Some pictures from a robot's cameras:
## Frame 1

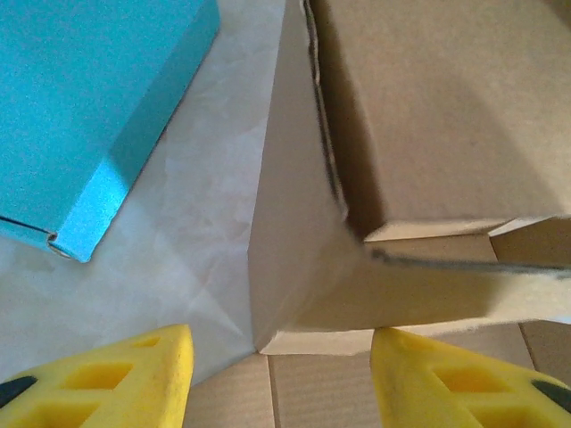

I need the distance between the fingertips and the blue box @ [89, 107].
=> Roughly 0.162 m
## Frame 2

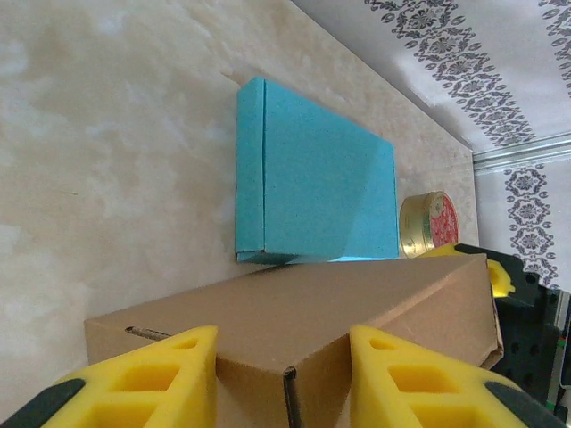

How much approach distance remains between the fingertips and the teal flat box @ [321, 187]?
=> Roughly 0.202 m
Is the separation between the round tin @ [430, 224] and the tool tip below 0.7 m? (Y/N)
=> Y
